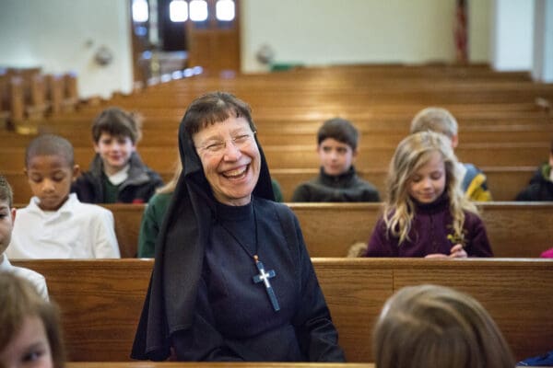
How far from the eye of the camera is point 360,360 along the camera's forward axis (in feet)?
8.85

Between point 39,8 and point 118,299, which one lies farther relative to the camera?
point 39,8

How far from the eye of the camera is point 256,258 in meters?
2.13

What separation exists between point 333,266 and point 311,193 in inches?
61.8

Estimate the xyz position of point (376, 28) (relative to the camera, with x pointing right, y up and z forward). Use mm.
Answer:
(2012, 3143, 14578)

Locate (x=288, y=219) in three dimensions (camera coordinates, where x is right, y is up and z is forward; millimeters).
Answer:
(36, -110, 2244)

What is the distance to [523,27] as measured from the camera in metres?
11.9

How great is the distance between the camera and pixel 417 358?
3.92 ft

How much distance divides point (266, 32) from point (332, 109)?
768 cm

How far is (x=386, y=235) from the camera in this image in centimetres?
317

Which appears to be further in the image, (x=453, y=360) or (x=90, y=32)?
(x=90, y=32)

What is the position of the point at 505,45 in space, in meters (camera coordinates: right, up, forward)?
(3.92, 2.37, 12.39)

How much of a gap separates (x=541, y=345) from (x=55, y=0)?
41.2 feet

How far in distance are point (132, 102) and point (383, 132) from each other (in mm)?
3780

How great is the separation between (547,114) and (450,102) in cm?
146

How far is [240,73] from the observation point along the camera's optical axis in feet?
47.3

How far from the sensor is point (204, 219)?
82.3 inches

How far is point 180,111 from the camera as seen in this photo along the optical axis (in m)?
7.75

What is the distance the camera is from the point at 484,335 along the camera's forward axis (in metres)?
1.22

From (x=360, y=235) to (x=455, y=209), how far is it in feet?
2.32

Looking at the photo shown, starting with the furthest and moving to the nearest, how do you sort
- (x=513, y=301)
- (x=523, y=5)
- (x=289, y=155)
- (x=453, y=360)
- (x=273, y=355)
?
(x=523, y=5)
(x=289, y=155)
(x=513, y=301)
(x=273, y=355)
(x=453, y=360)

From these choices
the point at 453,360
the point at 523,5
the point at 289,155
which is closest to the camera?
the point at 453,360

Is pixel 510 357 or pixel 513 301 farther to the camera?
pixel 513 301
